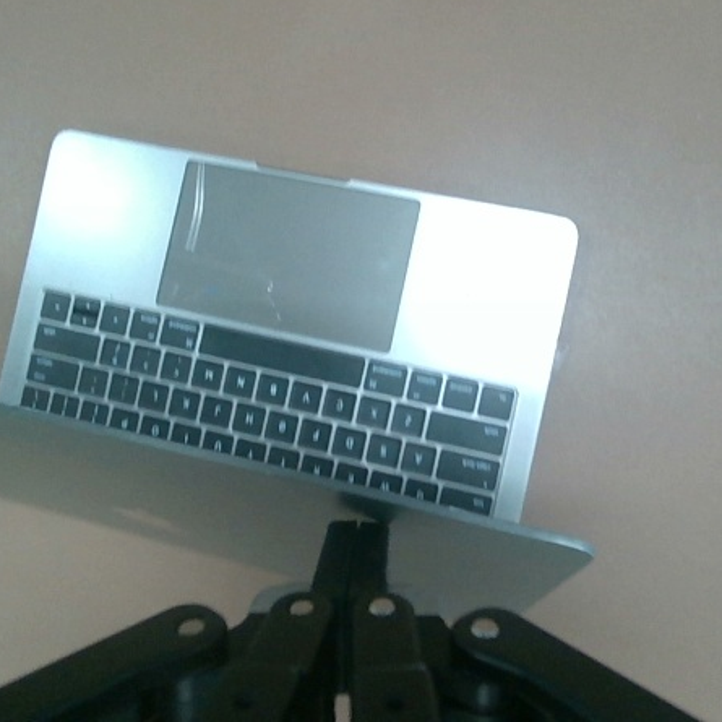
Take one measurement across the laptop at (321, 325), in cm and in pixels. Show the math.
Actual size ≈ 30.4 cm
Edge pixels: (26, 263), (550, 373)
Apparent size = √((550 - 26)² + (373 - 263)²) = 535 px
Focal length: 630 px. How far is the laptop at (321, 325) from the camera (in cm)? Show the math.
Distance = focal length × actual size / apparent size = 630 × 30.4 / 535 = 35.8 cm
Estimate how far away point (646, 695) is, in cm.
9.4
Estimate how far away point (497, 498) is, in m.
0.323
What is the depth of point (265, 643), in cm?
10.6
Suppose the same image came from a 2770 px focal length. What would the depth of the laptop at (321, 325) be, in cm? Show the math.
Distance = focal length × actual size / apparent size = 2770 × 30.4 / 535 = 157.4 cm
